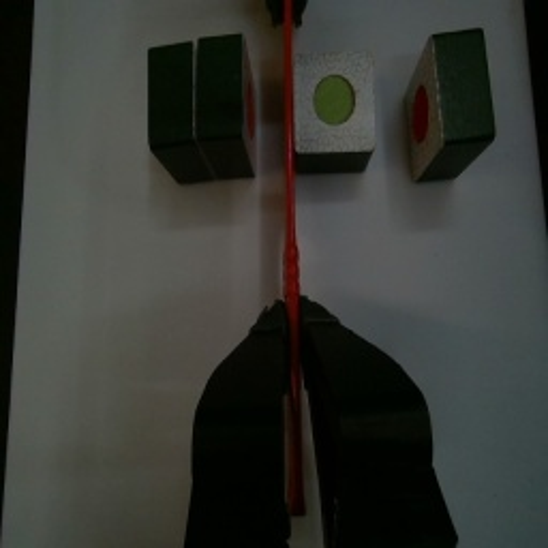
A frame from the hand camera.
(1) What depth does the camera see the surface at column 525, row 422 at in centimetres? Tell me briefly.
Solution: The distance from the camera to the surface at column 525, row 422 is 15.2 cm.
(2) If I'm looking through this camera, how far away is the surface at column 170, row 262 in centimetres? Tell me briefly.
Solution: The distance from the camera to the surface at column 170, row 262 is 17.4 cm.
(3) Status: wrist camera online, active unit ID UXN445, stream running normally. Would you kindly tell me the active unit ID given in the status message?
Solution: The active unit ID is UXN445.
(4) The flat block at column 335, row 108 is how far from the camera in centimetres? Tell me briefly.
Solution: The flat block at column 335, row 108 is at a depth of 14.7 cm.
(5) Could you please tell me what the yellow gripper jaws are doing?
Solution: The gripper jaws are actually black, and they are holding a thin red object.
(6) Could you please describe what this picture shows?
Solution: A black gripper holds a long, thin red object over a pale surface, with several dark green and white blocks resembling toy sushi near the top of the view.
